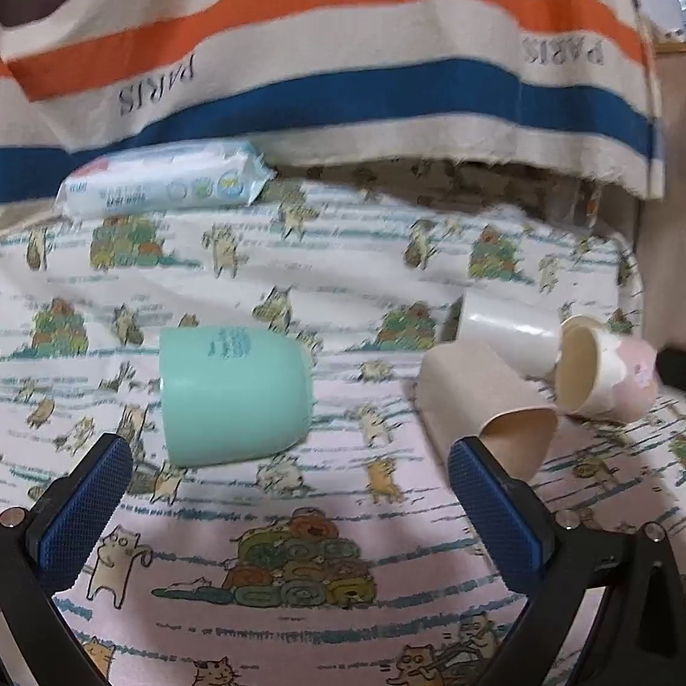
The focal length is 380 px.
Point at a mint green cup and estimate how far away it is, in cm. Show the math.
Location: (232, 394)
Edge pixels: (161, 398), (313, 391)
Apparent span = √((313 − 161)² + (398 − 391)²) = 152 px
True span ≈ 8.9 cm
Depth = focal length × true span ÷ apparent span = 380 × 8.9 ÷ 152 = 22.2 cm
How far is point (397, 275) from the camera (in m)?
0.376
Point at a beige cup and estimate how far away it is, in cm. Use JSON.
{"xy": [488, 406], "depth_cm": 19.3}
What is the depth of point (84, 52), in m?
0.282
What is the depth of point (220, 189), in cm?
32.8
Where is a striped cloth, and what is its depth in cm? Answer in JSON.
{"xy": [266, 44], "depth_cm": 32.0}
